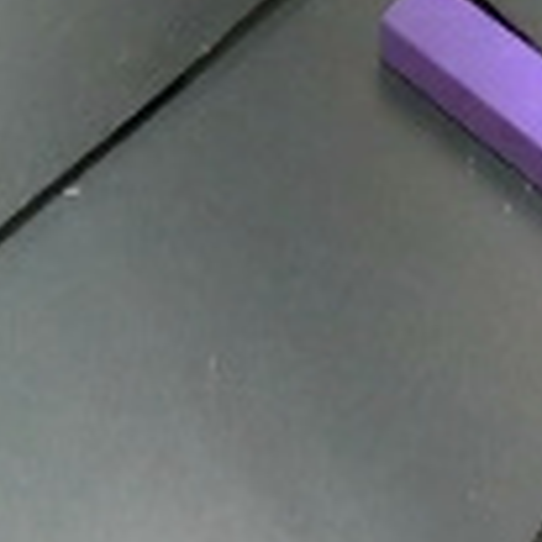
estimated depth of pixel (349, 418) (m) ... 0.301
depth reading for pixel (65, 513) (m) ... 0.298
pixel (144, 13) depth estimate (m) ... 0.350
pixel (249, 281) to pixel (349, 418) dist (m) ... 0.058
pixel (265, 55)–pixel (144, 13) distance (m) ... 0.056
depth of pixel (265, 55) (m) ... 0.370
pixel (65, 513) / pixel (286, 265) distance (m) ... 0.103
